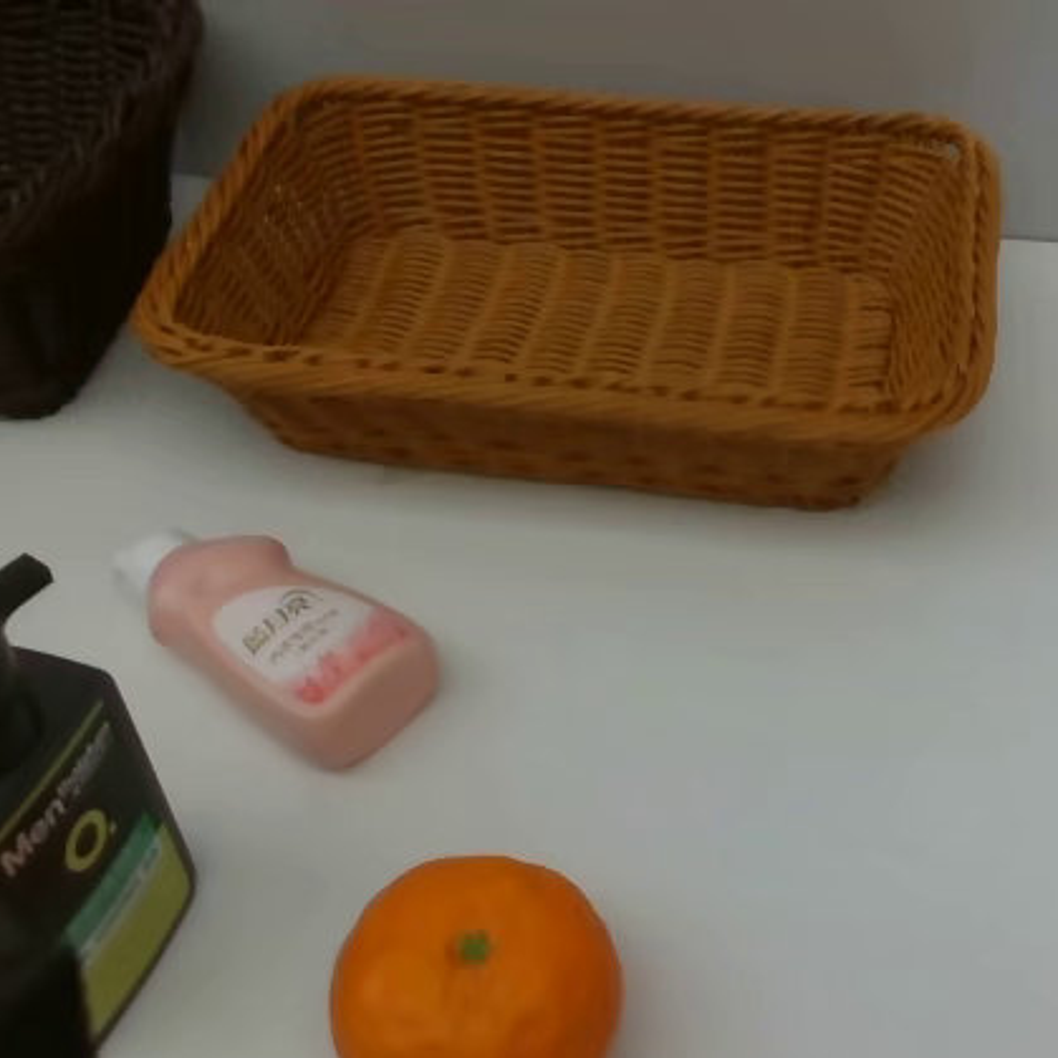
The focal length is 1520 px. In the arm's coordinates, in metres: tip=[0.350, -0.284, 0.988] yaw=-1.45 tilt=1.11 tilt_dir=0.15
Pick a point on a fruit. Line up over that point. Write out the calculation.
Fruit: pixel (478, 973)
Where the gripper would land: below the image
Error right in the image ~ -0.050 m
Error up in the image ~ 0.119 m
Image right, in the arm's axes = (cos(yaw), sin(yaw)) = (cos(-1.45), sin(-1.45)) = (0.121, -0.993)
Image up, in the arm's axes = (-sin(yaw), cos(yaw)) = (0.993, 0.121)
Move = error right * image right + error up * image up = -0.050 * (0.121, -0.993) + 0.119 * (0.993, 0.121) = (0.112, 0.064) m
New position = tip + move = (0.350, -0.284) + (0.112, 0.064) = (0.462, -0.220) m
Distance to move = sqrt(0.112**2 + 0.064**2) = 0.129 m
Already lined up (within 0.02 m)? 0.129 >= 0.02, so no
